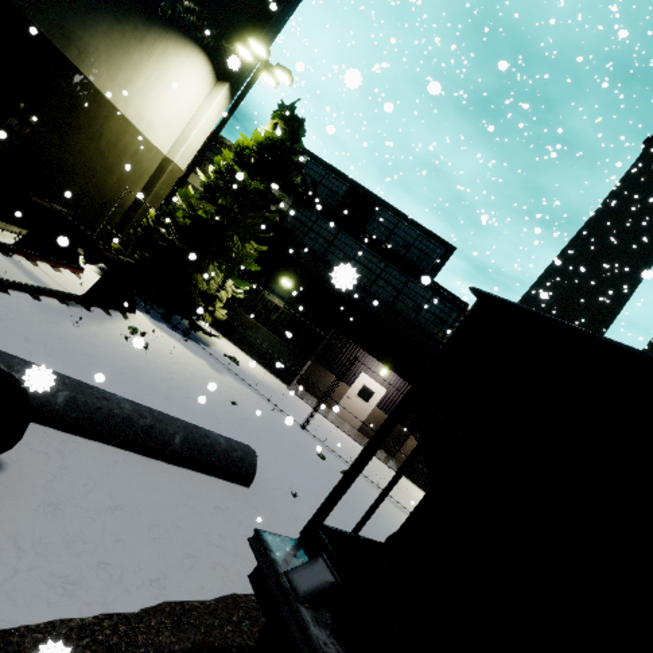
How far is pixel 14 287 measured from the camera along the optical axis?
8.39 m

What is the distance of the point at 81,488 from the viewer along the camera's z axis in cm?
506

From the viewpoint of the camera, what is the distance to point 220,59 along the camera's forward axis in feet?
54.2

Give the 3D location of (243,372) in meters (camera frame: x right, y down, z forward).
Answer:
(-3.25, 1.78, 16.45)

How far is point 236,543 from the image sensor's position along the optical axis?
6.30 meters

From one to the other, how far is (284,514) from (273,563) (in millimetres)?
5043

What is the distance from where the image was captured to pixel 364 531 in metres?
10.3

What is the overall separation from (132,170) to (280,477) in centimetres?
1301

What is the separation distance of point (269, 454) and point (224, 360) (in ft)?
21.0

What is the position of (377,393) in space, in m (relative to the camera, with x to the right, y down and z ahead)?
(2.48, 3.35, 21.66)

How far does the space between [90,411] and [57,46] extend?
34.0 feet

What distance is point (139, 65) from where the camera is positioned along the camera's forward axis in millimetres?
13308

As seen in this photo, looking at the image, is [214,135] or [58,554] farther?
[214,135]

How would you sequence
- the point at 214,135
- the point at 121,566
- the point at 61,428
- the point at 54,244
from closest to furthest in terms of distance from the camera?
1. the point at 121,566
2. the point at 61,428
3. the point at 54,244
4. the point at 214,135

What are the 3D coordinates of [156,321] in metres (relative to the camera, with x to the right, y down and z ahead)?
(-5.93, -0.18, 14.57)

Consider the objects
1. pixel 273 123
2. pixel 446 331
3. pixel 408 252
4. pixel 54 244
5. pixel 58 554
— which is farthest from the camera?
pixel 408 252

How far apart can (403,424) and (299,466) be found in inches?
441

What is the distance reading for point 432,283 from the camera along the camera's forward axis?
1956 cm

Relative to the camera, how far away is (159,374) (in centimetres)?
1020

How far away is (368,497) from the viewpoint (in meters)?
13.0

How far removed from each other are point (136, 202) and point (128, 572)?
52.2 ft

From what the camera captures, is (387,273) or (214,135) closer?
(214,135)

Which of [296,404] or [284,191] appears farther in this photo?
[284,191]
